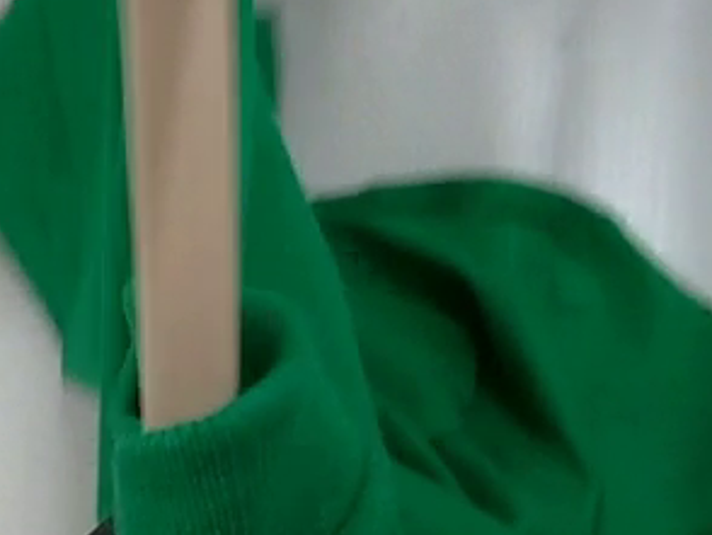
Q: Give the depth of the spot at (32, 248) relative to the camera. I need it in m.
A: 0.362
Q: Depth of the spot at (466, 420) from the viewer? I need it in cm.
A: 31.5
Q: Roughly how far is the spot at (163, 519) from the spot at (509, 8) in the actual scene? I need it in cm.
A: 33.1
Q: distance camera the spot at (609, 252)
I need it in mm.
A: 332
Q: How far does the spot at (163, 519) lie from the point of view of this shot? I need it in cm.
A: 7.2
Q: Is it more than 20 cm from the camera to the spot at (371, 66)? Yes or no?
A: yes
